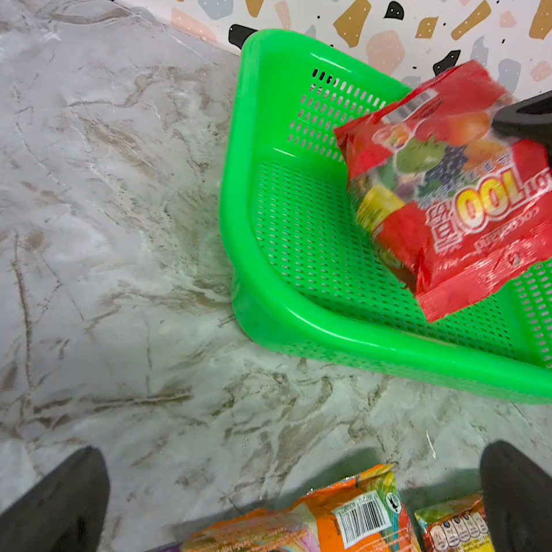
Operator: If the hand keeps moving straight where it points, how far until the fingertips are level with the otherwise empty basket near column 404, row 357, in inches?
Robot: 3.2 inches
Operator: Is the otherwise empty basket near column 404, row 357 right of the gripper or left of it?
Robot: Right
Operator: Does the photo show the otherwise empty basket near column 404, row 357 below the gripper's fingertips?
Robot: No
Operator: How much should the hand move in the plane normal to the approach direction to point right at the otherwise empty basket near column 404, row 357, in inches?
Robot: 2.1 inches to the right; 1.7 inches down
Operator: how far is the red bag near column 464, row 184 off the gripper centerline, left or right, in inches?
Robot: 4.2 inches to the right
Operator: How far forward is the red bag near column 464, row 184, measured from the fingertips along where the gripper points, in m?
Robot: 0.167 metres
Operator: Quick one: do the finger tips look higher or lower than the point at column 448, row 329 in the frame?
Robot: Lower
